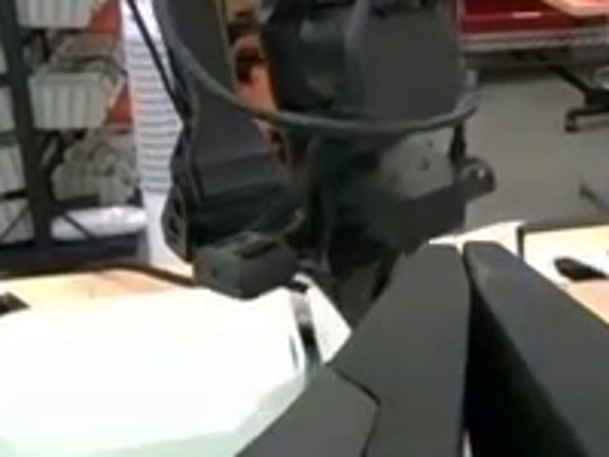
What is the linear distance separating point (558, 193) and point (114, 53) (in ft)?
4.748

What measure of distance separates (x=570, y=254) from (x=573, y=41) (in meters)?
3.631

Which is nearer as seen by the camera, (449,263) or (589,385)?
(589,385)

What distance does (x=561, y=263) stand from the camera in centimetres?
78.4

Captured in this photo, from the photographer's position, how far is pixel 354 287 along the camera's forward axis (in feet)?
1.700

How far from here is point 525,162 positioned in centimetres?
338.7

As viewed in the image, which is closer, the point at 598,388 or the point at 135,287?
the point at 598,388

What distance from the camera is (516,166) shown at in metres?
3.361

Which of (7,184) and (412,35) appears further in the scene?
(7,184)

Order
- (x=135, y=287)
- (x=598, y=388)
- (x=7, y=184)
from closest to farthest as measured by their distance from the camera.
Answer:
(x=598, y=388)
(x=135, y=287)
(x=7, y=184)

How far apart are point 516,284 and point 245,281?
415mm

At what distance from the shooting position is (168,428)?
0.573 m

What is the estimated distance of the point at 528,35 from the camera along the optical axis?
4128 mm

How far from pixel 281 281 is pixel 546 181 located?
2838mm

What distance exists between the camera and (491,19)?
13.400ft

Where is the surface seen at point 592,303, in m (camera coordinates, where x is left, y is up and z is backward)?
(-0.137, -0.035, -0.464)

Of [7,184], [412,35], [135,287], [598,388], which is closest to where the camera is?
[598,388]

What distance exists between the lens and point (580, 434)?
6.6 centimetres

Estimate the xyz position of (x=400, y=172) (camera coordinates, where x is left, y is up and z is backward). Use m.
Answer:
(-0.047, 0.028, -0.475)

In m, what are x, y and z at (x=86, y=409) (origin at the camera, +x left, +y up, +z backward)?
(0.132, -0.108, -0.623)

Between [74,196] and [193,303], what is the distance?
2233 mm

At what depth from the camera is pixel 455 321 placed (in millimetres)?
84

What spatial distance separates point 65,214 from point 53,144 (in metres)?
0.208
